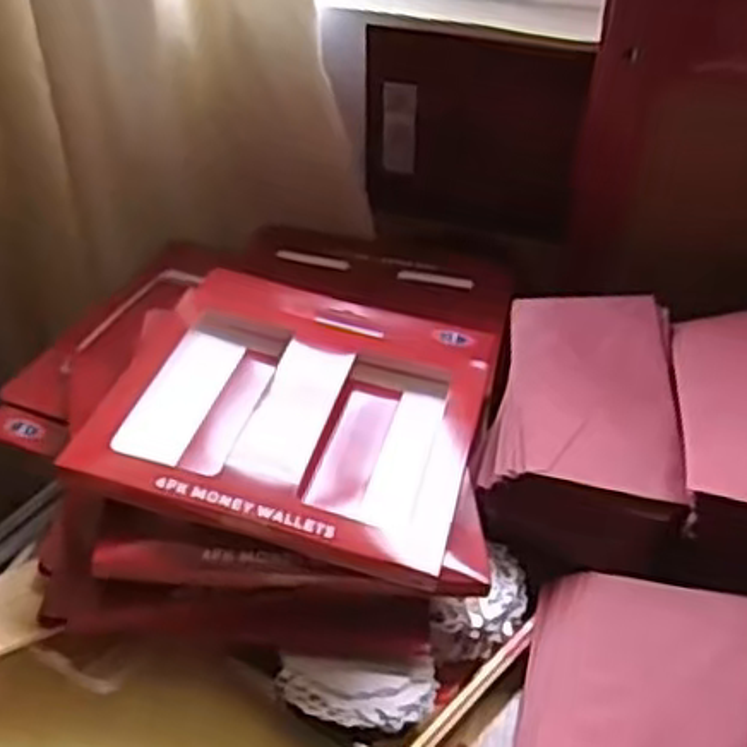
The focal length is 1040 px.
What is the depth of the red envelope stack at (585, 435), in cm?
64.2
